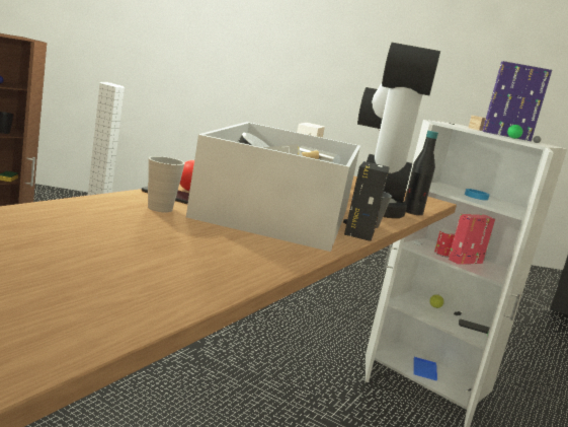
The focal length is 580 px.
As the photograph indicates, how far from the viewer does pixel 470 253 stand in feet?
8.331

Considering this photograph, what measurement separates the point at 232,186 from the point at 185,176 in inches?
9.75

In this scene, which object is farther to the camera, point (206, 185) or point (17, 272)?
point (206, 185)

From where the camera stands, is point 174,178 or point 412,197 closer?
point 174,178

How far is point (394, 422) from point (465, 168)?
117.9cm

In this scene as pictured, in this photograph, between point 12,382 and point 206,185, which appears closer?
point 12,382

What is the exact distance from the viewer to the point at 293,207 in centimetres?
113.4

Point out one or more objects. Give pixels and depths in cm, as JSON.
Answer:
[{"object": "cup", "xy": [163, 183], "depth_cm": 115.8}, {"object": "box", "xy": [367, 201], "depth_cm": 125.1}, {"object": "bottle", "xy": [421, 176], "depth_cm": 159.6}]

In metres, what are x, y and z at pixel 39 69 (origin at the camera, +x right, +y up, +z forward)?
(-1.123, 0.662, 2.677)

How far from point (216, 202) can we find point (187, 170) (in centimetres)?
22.9

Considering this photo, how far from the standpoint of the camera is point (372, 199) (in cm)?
124.8

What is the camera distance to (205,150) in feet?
3.745

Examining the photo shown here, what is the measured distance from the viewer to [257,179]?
113.5 centimetres

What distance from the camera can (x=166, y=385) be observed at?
224.0 centimetres

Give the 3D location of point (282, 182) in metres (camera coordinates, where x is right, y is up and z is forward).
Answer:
(-0.002, 0.061, 1.127)

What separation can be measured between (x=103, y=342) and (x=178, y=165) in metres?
0.564

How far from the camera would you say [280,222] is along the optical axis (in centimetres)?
114.5

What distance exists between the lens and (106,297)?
757 mm
